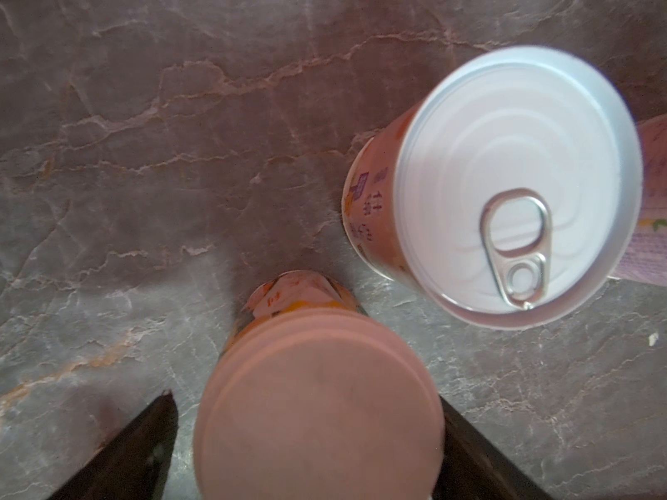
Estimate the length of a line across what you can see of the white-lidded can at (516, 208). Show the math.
Physical size ≈ 7.6 cm
Edge pixels: (426, 98), (589, 296)
Size in the image = √((589 - 426)² + (296 - 98)²) = 256 px
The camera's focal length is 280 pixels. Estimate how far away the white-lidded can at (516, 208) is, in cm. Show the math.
Depth = focal length × physical size / size in the image = 280 × 7.6 / 256 = 8.3 cm
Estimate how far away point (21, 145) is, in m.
0.128
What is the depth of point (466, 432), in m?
0.074
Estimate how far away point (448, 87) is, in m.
0.076
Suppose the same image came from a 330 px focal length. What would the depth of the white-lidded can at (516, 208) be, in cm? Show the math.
Depth = focal length × physical size / size in the image = 330 × 7.6 / 256 = 9.8 cm
